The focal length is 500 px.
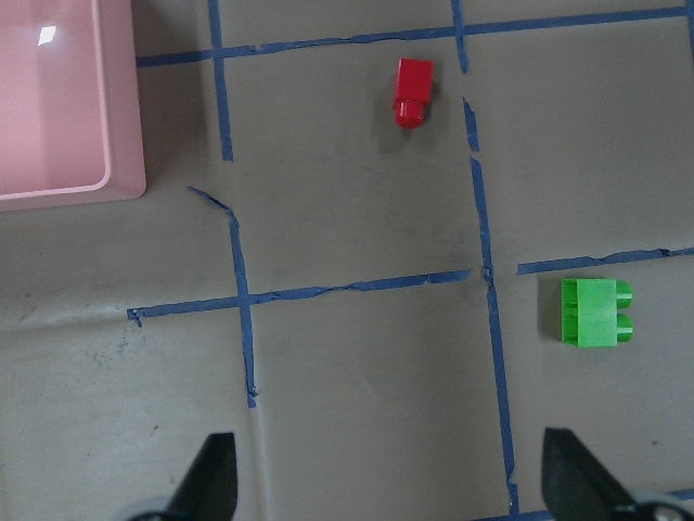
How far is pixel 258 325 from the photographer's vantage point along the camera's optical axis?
480mm

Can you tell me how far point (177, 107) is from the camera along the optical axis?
48.3 cm

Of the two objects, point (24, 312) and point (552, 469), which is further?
point (24, 312)

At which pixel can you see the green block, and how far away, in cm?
(594, 313), 45.9 cm

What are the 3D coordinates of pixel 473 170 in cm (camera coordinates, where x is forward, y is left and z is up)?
(49.1, -12.1, 8.7)

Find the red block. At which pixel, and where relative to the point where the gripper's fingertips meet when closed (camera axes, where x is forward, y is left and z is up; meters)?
(412, 89), offset (0.297, -0.046, 0.213)

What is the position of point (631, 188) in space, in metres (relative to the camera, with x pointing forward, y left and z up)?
(0.496, -0.278, 0.071)

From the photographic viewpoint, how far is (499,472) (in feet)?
1.589

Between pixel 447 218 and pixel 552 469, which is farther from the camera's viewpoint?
pixel 447 218

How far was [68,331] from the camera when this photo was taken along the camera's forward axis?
1.559ft

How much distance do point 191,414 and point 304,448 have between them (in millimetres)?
112

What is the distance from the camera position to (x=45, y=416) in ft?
1.551

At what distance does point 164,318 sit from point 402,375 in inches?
9.18

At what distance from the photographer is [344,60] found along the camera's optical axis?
489 mm

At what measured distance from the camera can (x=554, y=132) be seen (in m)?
0.494

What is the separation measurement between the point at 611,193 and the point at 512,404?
0.227 m

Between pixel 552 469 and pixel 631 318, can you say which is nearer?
pixel 552 469

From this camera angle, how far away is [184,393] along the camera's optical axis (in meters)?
0.477

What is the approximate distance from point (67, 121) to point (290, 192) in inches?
8.72
